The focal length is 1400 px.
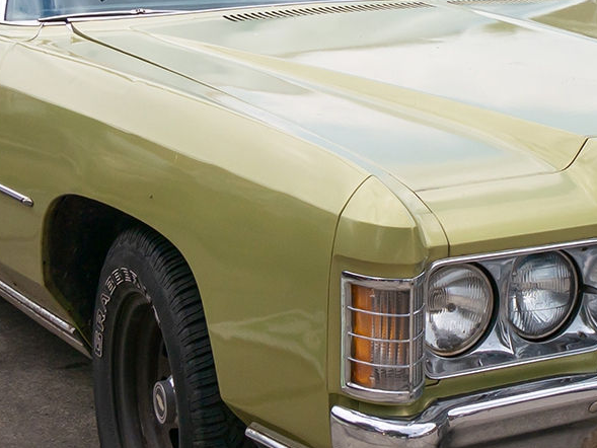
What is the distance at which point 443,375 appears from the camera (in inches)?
90.3

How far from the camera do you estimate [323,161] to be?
237cm

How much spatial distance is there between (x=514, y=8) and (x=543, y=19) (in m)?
0.17

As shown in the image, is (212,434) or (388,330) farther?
(212,434)

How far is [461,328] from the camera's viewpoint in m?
2.30

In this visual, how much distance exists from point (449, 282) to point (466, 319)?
0.08 meters

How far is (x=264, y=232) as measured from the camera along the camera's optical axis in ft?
7.94

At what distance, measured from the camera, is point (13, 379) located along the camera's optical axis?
4.28 meters

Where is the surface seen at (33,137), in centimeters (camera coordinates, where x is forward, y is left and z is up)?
(321, 59, 20)

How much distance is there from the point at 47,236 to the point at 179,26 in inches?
23.7

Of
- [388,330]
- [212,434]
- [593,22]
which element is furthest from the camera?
[593,22]

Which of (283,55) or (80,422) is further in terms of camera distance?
(80,422)

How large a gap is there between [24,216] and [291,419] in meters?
1.13

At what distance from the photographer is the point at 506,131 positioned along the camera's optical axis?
2.53 metres

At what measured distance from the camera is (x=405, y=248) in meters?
2.18

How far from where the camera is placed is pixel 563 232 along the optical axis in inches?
89.9

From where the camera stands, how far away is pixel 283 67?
301 cm

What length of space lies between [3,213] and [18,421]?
777 mm

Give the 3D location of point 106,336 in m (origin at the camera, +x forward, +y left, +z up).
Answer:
(3.10, 0.41, -0.24)

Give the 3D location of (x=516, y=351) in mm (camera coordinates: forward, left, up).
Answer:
(2337, -365, -213)

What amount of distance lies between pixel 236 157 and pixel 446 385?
58 centimetres

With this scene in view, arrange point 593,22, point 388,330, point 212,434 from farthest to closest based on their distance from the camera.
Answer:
point 593,22, point 212,434, point 388,330
